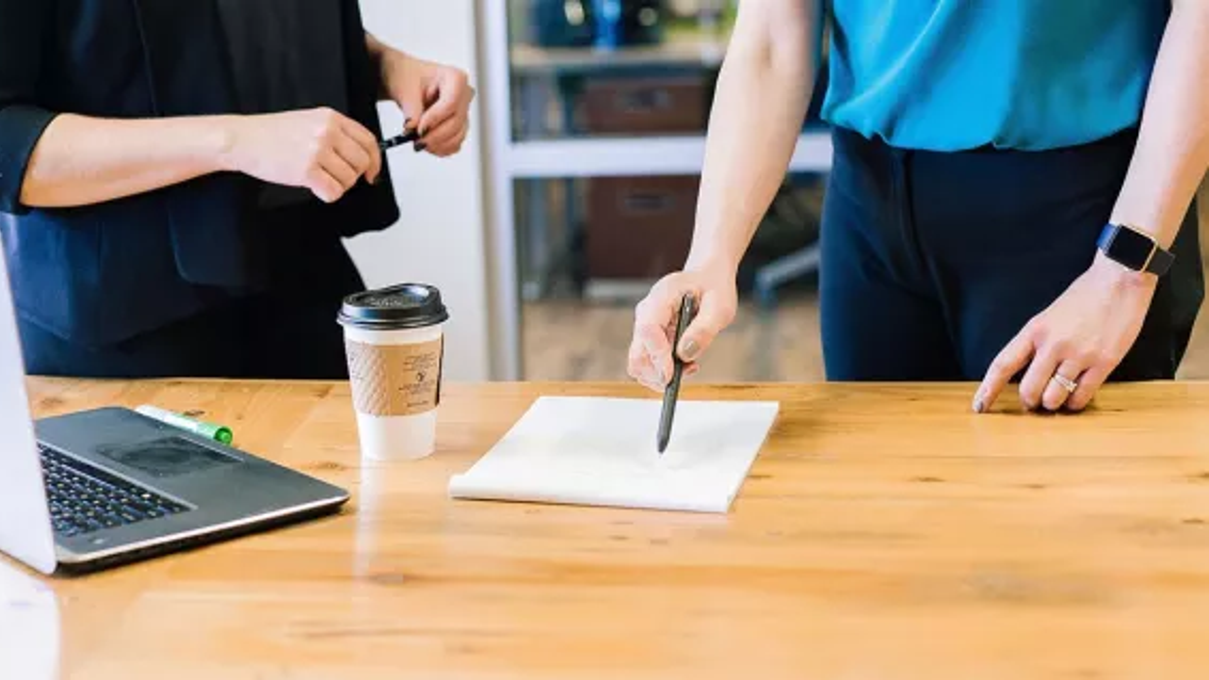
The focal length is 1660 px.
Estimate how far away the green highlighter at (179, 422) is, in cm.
143.9
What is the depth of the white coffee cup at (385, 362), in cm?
134.8
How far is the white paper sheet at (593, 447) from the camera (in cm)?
133.3
